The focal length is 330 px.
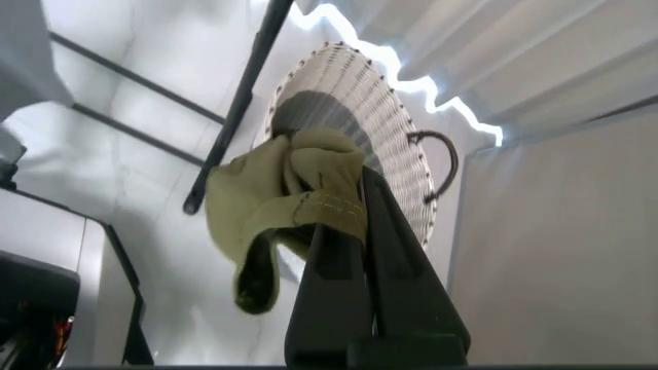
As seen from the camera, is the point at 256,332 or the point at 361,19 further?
the point at 361,19

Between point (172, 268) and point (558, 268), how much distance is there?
1.042 m

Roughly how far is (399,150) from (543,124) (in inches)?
33.20

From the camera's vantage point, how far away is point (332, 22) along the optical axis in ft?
3.860

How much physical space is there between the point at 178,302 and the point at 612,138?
127.2 cm

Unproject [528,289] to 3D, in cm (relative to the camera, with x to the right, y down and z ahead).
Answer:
(59.0, 30.4, 95.2)

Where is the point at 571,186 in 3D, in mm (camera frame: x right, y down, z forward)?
(729, 6, 974)

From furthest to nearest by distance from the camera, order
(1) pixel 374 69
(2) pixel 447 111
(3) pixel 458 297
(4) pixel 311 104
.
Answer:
(2) pixel 447 111 > (3) pixel 458 297 > (4) pixel 311 104 > (1) pixel 374 69

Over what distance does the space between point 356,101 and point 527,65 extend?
67.6cm

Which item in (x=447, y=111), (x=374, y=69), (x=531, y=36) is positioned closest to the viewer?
(x=374, y=69)

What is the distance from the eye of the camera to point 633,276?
2.529 feet

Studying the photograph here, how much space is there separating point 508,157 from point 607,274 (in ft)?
1.669

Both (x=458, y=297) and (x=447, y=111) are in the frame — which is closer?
(x=458, y=297)

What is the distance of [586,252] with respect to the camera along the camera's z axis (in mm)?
872

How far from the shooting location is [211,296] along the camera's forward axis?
868 mm

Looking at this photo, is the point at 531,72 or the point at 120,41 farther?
the point at 531,72

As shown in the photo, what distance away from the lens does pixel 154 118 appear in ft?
2.960

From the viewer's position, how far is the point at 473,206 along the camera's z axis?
1.233 meters

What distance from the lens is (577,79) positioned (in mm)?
1036

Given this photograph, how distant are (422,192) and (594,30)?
0.717 m

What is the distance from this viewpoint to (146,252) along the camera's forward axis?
829mm

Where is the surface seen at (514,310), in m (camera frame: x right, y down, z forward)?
(0.553, 0.370, 0.961)

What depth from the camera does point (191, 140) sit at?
0.930 meters
